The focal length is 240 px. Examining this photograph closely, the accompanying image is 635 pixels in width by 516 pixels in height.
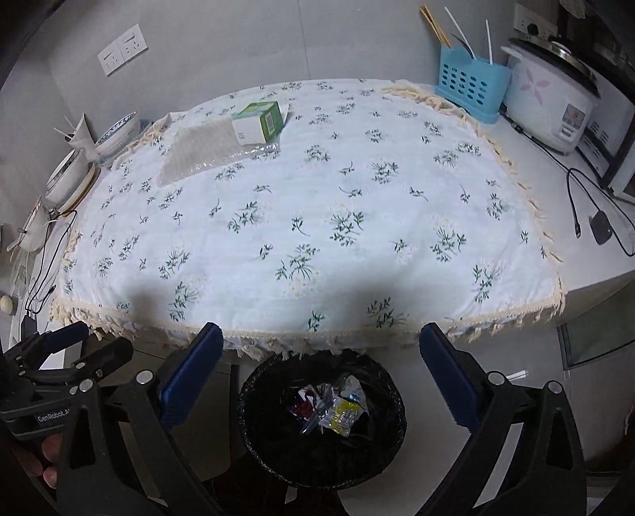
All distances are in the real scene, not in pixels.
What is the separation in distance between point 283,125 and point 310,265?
0.28 meters

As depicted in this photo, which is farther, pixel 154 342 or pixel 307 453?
pixel 307 453

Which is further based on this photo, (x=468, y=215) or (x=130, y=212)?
(x=130, y=212)

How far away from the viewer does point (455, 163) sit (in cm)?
29.6

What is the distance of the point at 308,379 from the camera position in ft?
1.72

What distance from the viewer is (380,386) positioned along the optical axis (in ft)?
1.23

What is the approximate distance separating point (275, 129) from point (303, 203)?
167 mm

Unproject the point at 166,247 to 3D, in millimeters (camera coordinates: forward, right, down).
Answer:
(270, -203, -16)

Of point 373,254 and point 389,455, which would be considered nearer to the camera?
point 373,254

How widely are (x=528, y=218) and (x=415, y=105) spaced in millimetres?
308

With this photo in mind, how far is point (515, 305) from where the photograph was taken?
19.3 cm

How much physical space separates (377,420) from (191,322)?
15.80 inches

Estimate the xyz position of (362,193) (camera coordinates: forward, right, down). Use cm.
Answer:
(27.8, 4.6, -7.7)

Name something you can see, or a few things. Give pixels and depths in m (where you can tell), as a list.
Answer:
- small green-and-white box (258, 121): 0.299 m
- blue utensil basket (470, 85): 0.332 m
- floral tablecloth (318, 206): 0.273 m
- black-lined trash bin (254, 421): 0.368 m
- rice cooker (550, 107)

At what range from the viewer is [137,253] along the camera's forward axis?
0.27 metres

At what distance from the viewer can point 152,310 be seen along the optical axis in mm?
225

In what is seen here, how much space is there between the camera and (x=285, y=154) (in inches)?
13.01

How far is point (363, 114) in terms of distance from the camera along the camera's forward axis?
1.237 feet
